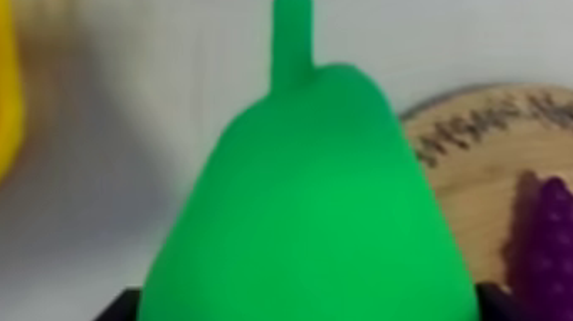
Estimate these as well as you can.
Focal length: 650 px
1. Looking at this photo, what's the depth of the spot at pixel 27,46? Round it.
I'd say 40 cm.
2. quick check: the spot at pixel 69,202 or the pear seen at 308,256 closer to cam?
Looks like the pear seen at 308,256.
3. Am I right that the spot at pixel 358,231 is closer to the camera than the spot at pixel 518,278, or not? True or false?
true
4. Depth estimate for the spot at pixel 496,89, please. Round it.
41 cm, roughly.
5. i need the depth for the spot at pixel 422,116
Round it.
Depth: 41 cm.
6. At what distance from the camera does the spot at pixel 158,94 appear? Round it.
I'd say 40 cm.
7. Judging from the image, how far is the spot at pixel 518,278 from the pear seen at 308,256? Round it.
34 cm or so.
